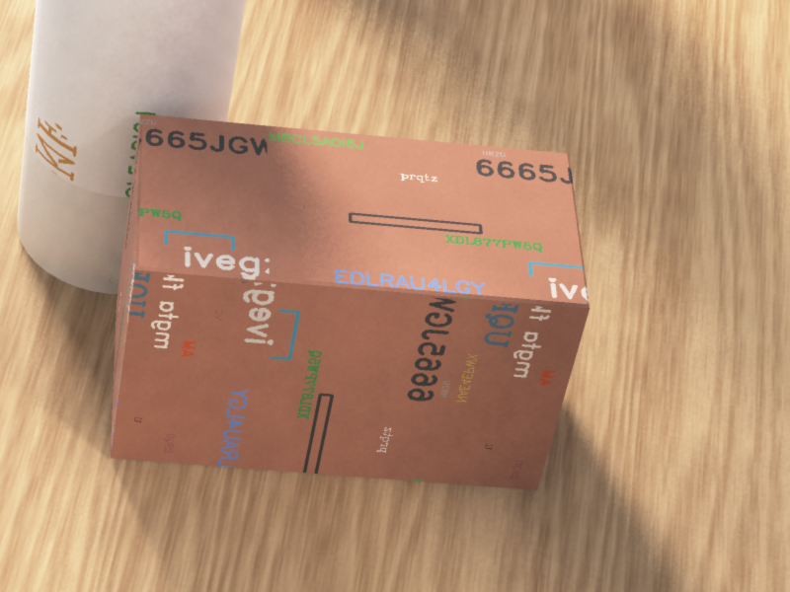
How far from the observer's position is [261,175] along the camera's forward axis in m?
0.787

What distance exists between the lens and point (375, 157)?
801mm

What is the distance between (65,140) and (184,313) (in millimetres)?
83

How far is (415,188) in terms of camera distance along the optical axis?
0.794 meters

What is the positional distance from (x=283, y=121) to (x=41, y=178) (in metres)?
0.115

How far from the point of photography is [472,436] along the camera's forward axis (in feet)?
2.639

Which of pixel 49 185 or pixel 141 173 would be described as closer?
pixel 141 173

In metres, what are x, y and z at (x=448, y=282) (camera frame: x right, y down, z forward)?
(0.015, -0.004, 0.768)

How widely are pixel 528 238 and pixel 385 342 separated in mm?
51

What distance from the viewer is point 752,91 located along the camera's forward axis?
3.206 feet

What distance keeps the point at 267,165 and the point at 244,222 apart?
0.084ft

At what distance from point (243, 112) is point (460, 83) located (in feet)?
0.260

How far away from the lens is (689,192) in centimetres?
93.2

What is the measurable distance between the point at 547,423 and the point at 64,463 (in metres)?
0.139

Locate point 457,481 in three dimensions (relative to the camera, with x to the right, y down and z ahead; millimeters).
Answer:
(18, 54, 817)

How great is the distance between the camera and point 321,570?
78.7 cm

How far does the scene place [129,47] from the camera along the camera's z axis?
0.787 meters

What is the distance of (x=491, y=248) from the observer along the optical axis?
78.1 cm

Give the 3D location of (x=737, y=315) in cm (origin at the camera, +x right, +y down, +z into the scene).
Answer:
(10.9, 0.6, 89.2)
